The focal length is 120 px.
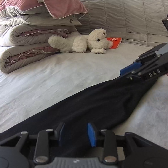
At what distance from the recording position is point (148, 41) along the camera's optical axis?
607mm

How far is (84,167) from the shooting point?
0.163 feet

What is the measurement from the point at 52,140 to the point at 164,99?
0.24m

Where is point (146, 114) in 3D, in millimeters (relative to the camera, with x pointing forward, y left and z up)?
(187, -113, -52)

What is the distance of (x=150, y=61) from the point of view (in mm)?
193

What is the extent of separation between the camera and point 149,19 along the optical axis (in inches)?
22.74

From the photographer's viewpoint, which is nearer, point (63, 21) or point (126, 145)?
point (126, 145)

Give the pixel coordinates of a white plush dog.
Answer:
[83,41]

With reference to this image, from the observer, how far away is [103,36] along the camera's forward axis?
56.6cm

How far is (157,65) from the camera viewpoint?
0.17m

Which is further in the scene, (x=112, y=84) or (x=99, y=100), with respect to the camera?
(x=112, y=84)

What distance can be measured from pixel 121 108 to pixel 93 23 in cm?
79.0

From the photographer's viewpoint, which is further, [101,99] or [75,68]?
[75,68]

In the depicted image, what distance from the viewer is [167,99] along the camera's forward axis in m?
0.21

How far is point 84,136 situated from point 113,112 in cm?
7.0

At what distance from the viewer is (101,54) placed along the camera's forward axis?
0.52 m

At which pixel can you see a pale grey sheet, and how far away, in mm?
(17,87), 344 mm

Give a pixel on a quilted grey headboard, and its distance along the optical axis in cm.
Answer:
[132,10], 62.2 cm

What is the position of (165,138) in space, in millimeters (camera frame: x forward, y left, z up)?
(133, -127, -78)

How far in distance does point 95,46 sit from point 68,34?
305mm

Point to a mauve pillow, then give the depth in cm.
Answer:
[64,3], 50.8 cm

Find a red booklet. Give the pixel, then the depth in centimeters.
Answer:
[114, 42], 66.3 centimeters
